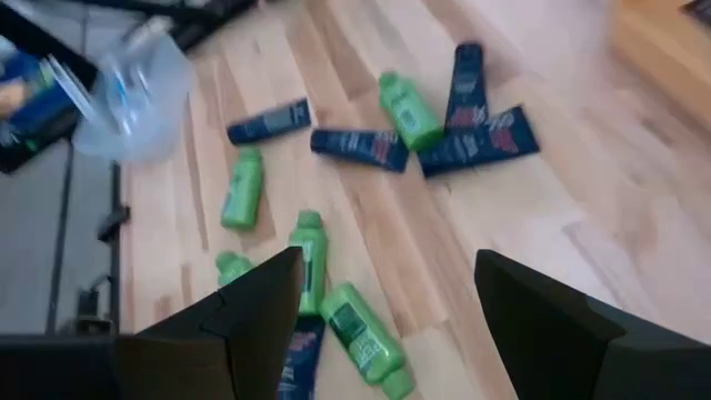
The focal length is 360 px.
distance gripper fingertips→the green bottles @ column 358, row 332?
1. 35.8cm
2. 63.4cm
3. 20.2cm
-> 3. 20.2cm
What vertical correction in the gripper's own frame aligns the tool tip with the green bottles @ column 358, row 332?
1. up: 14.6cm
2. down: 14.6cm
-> 2. down: 14.6cm
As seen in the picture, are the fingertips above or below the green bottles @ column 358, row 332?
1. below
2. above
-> 2. above
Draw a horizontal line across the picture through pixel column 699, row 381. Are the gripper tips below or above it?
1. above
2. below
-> 1. above
